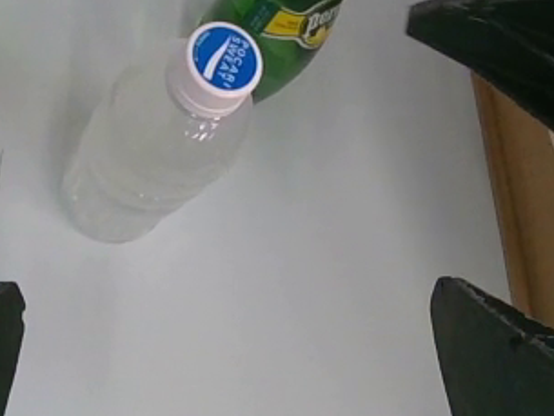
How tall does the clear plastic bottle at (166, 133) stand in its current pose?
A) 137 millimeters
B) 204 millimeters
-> B
